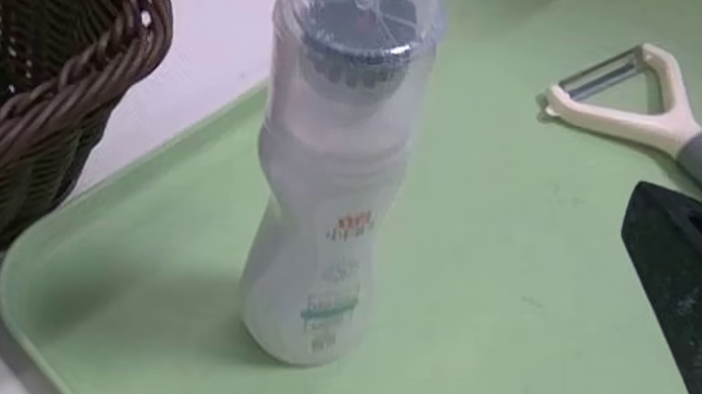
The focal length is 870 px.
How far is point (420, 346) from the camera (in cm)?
31.8
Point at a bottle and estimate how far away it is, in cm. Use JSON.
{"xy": [359, 14], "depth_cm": 20.0}
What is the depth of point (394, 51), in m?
0.196
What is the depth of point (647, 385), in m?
0.310
